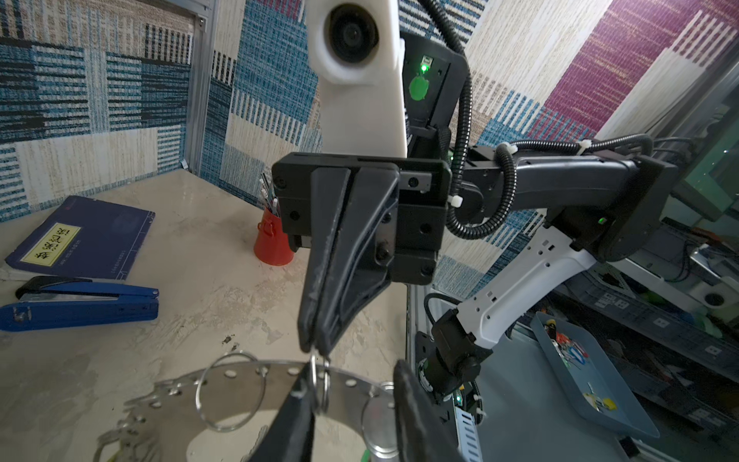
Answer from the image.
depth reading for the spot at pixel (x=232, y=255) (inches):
21.8
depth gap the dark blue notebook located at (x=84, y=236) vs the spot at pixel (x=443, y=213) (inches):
11.3
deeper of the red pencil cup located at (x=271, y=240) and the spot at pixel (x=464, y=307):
red pencil cup located at (x=271, y=240)
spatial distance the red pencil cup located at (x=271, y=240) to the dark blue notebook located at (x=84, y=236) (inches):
11.9
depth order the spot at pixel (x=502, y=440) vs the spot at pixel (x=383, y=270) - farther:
spot at pixel (x=502, y=440)
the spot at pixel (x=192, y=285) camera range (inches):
18.1
